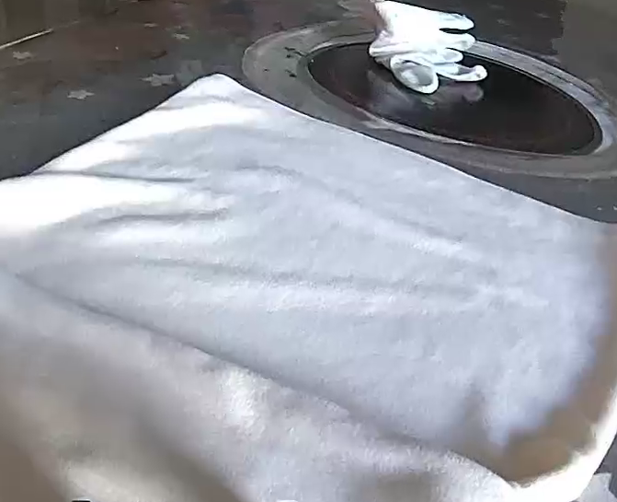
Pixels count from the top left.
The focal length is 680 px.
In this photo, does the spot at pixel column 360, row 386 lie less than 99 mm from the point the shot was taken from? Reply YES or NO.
NO
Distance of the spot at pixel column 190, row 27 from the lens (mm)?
Its depth is about 587 mm.
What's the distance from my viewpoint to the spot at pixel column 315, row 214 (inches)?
12.3 in or so.
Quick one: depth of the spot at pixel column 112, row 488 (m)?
0.171 m, roughly.
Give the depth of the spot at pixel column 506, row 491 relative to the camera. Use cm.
It's 17.4 cm away.
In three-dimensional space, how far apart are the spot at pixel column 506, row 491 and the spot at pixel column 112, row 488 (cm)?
Close to 10.8 cm.
